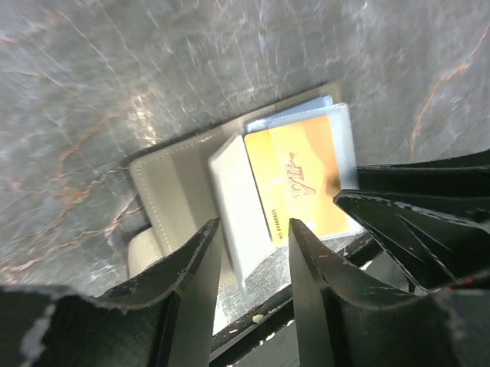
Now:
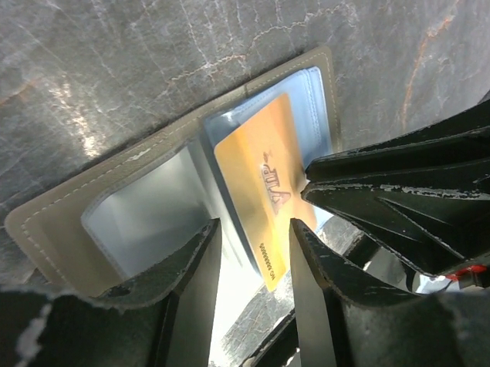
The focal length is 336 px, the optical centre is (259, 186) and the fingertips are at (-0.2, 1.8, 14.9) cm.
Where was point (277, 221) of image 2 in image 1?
[292, 202]
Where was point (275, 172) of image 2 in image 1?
[300, 168]
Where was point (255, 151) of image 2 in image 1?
[282, 149]
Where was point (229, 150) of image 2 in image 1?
[261, 145]
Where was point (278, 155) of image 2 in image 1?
[305, 157]
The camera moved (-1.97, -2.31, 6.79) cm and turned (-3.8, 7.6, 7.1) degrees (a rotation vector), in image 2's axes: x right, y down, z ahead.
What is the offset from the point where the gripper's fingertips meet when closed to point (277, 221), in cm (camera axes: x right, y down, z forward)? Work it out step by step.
Same point in image 1: (292, 202)
Lens distortion: small
With the camera's turn undone = (292, 202) rotated by (3.8, -7.6, -7.1) degrees = (248, 178)
Parallax in y = 178 - 221 = -43 px
Pixels from centre = 178 - 186 = -8 px
Depth = (focal length · move down - pixels from centre · move ahead) / parallax = (336 · (-2.31) - (-8) · 6.79) / (-43) = (-776.16 - (-54.32)) / (-43) = -721.84 / (-43) = 16.8 cm
Right of the camera = (x - centre x) · depth / focal length = (277 - 259) · 16.8 / 336 = 0.9 cm
Down from the camera = (y - centre y) · depth / focal length = (221 - 186) · 16.8 / 336 = 1.8 cm
Offset = (right, down, depth) - fingertips = (0.9, 1.8, 16.8) - (-0.2, 1.8, 14.9) = (1.1, 0.0, 1.9) cm
If I closed now, would that point be between the fingertips? maybe
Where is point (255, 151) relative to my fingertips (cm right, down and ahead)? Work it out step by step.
Same point in image 1: (282, 149)
Lens distortion: small
With the camera's turn undone = (282, 149) rotated by (3.8, -7.6, -7.1) degrees = (231, 126)
Parallax in y = 126 - 151 = -25 px
Pixels from centre = 126 - 186 = -60 px
Depth = (focal length · move down - pixels from centre · move ahead) / parallax = (336 · (-2.31) - (-60) · 6.79) / (-25) = (-776.16 - (-407.4)) / (-25) = -368.76 / (-25) = 14.8 cm
Right of the camera = (x - centre x) · depth / focal length = (255 - 259) · 14.8 / 336 = -0.2 cm
Down from the camera = (y - centre y) · depth / focal length = (151 - 186) · 14.8 / 336 = -1.5 cm
Offset = (right, down, depth) - fingertips = (-0.2, -1.5, 14.8) - (-0.2, 1.8, 14.9) = (0.0, -3.3, -0.1) cm
If I closed now, would that point be between the fingertips? no
